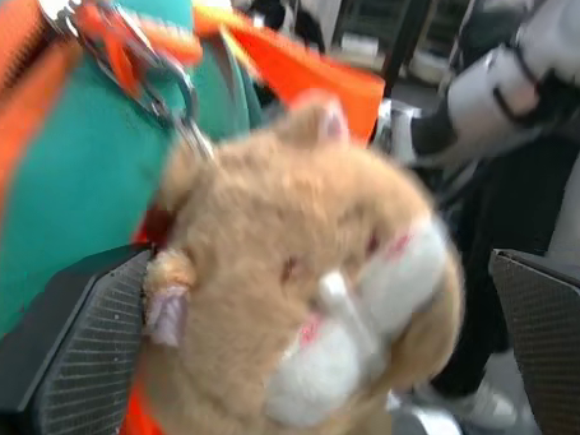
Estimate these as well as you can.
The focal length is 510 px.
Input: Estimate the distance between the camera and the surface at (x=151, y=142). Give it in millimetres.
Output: ~102 millimeters
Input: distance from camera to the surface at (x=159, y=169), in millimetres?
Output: ~103 millimeters
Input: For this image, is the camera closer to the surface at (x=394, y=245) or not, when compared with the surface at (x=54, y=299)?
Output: nope
